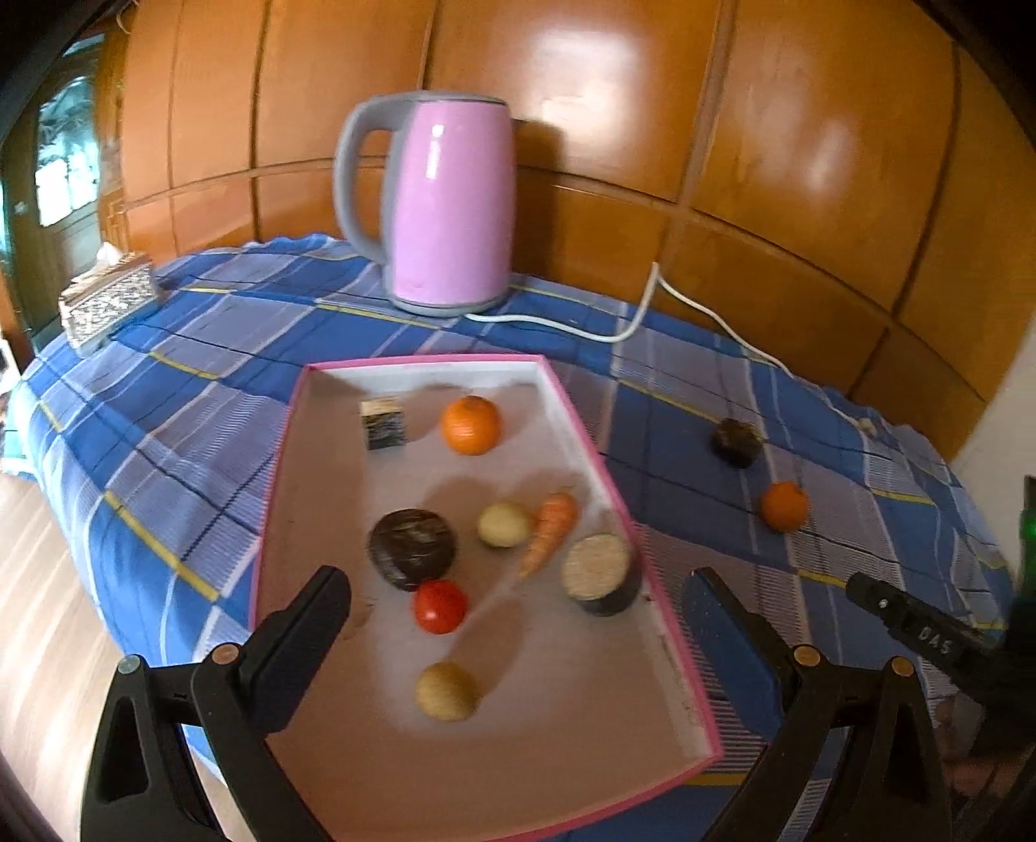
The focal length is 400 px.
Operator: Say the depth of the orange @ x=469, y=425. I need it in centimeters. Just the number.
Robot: 24.2
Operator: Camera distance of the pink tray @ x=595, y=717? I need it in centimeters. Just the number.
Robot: 15.2
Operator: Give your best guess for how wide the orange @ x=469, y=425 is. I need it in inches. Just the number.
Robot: 1.5
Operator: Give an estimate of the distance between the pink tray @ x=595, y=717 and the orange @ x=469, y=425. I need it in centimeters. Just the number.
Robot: 17.8
